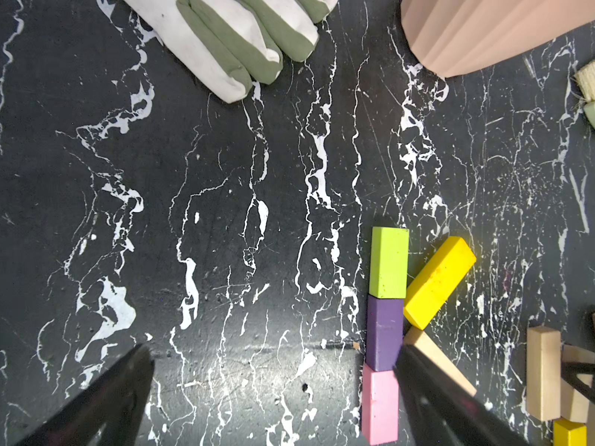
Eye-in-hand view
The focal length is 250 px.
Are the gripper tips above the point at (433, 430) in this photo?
Yes
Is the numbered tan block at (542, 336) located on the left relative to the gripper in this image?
No
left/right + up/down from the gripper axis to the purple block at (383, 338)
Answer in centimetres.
9.5 to the right / 10.4 down
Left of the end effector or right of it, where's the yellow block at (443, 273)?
right
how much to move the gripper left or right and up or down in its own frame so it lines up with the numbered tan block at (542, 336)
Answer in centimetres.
28.9 to the right / 14.3 down
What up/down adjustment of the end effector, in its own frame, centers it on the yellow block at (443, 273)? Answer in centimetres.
6.6 down
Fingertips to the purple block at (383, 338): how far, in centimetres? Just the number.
16.9
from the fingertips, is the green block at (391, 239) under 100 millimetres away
No
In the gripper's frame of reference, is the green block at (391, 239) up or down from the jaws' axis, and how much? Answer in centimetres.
3.1 down
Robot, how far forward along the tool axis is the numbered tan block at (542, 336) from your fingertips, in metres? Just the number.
0.126
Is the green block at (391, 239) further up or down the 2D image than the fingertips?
Up
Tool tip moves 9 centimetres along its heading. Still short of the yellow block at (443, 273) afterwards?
Yes
